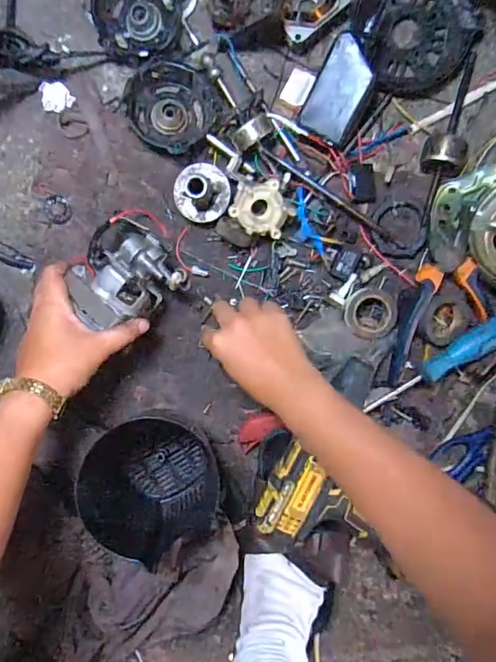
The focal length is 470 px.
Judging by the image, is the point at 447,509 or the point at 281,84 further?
the point at 281,84

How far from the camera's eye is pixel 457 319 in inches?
19.42

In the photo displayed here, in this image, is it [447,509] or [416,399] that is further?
[416,399]

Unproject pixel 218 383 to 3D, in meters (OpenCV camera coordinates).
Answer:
(-0.033, 0.059, 0.520)

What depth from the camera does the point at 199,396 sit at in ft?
1.71

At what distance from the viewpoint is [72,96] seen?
485 mm

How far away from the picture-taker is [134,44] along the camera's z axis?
482mm

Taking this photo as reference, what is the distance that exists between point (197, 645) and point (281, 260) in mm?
467

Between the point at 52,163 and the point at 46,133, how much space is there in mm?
31

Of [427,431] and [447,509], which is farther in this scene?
[427,431]

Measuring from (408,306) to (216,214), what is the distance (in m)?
0.22

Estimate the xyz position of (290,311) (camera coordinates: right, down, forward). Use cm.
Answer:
(4.6, -2.1, 50.5)

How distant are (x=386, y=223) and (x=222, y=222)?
7.09 inches

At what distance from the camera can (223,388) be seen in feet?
1.71

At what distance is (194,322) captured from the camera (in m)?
0.51

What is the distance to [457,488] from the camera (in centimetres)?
32.5

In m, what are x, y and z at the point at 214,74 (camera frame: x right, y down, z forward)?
(-0.033, -0.250, 0.453)

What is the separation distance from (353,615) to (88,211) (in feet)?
1.82

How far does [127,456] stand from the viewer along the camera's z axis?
496 millimetres

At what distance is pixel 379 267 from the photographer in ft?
1.64

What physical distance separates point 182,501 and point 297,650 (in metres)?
0.19
